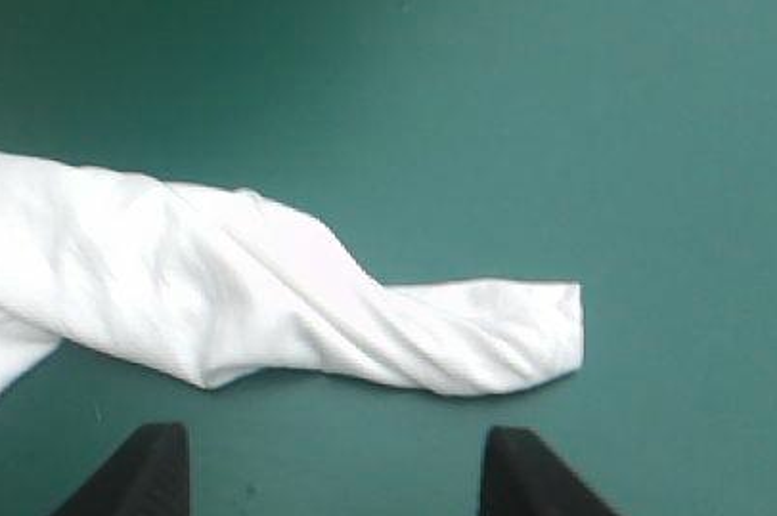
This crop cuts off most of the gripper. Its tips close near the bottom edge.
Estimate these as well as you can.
end effector lateral offset to the twisted strip at pixel (479, 331):
right 6 centimeters
